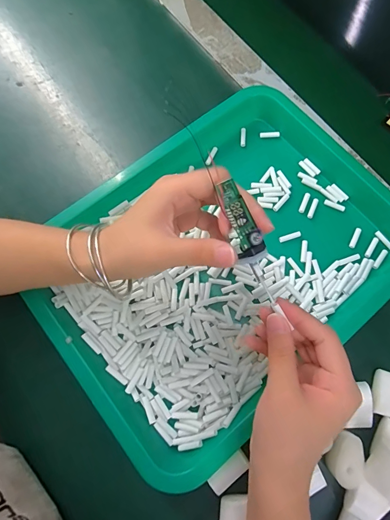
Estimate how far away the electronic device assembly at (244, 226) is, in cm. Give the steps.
Edges: (228, 178), (256, 263)
True span ≈ 5.4 cm
Span in the image = √((256 − 228)² + (263 − 178)²) = 89 px
Focal length ≈ 330 px
Distance = focal length × true span / span in the image = 330 × 5.4 / 89 = 20.0 cm
